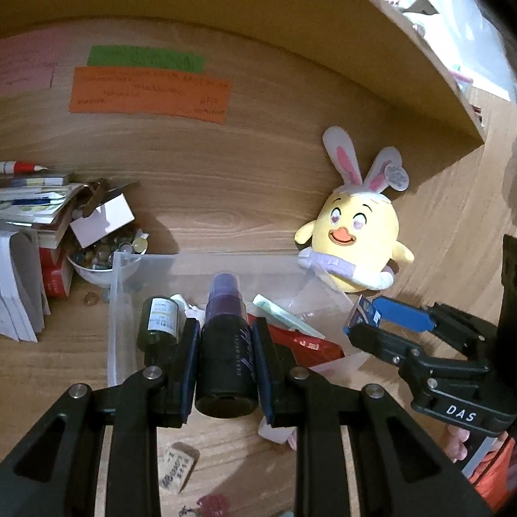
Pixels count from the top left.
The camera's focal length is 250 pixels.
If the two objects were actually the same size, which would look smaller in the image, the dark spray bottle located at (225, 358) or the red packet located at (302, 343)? The red packet.
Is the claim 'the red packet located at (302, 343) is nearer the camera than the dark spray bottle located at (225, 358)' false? Yes.
